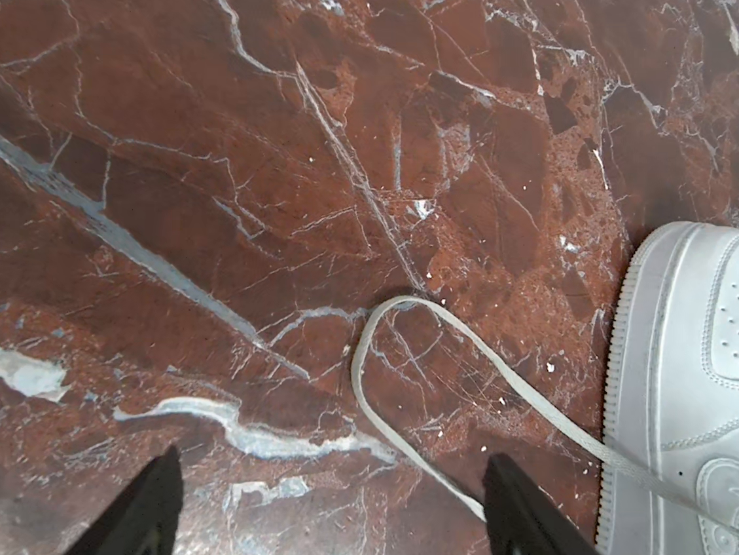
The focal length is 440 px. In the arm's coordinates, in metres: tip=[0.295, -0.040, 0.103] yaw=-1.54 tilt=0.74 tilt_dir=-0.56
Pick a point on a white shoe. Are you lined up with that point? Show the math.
White shoe: at (715, 382)
Going straight down, the gripper lands at: (220, 393)
Error right in the picture ≈ 0.269 m
Error up in the picture ≈ -0.012 m, ignoring height (the point only appears above the landing spot because of the viewpoint)
Picture right, in the arm's axes = (cos(yaw), sin(yaw)) = (cos(-1.54), sin(-1.54)) = (0.031, -1.000)
Picture up, in the arm's axes = (-sin(yaw), cos(yaw)) = (1.000, 0.031)
Move = error right × picture right + error up × picture up = 0.269 × (0.031, -1.000) + (-0.012) × (1.000, 0.031) = (-0.004, -0.269) m
Goal = tip + move = (0.295, -0.040) + (-0.004, -0.269) = (0.291, -0.309) m
Distance to move = √((-0.004)² + (-0.269)²) = 0.269 m
Lined up (within 0.02 m)? 0.269 ≥ 0.02, so no
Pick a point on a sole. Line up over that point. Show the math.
Sole: at (628, 532)
Going straight down, the gripper lands at: (220, 393)
Error right in the picture ≈ 0.229 m
Error up in the picture ≈ -0.091 m
Picture right, in the arm's axes = (cos(yaw), sin(yaw)) = (cos(-1.54), sin(-1.54)) = (0.031, -1.000)
Picture up, in the arm's axes = (-sin(yaw), cos(yaw)) = (1.000, 0.031)
Move = error right × picture right + error up × picture up = 0.229 × (0.031, -1.000) + (-0.091) × (1.000, 0.031) = (-0.084, -0.232) m
Goal = tip + move = (0.295, -0.040) + (-0.084, -0.232) = (0.211, -0.272) m
Distance to move = √((-0.084)² + (-0.232)²) = 0.247 m
Already lined up (within 0.02 m)? 0.247 ≥ 0.02, so no
